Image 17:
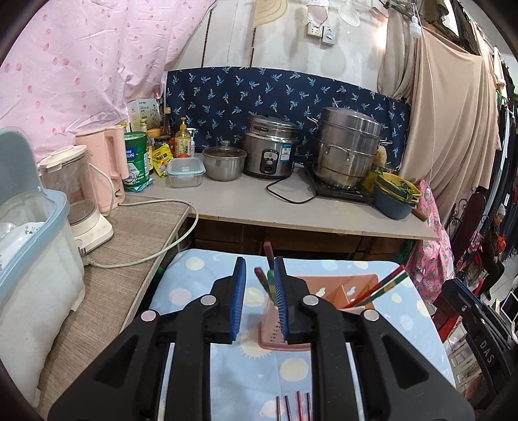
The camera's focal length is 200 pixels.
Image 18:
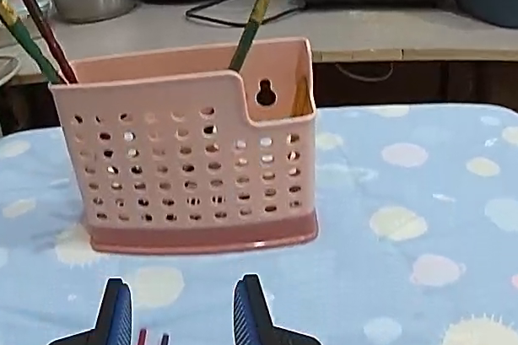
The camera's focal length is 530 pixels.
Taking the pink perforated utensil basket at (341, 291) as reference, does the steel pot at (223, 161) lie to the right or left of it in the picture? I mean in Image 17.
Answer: Left
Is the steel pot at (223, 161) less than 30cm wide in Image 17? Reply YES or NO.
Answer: YES
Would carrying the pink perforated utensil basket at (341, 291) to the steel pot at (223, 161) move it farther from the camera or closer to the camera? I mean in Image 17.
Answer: Farther
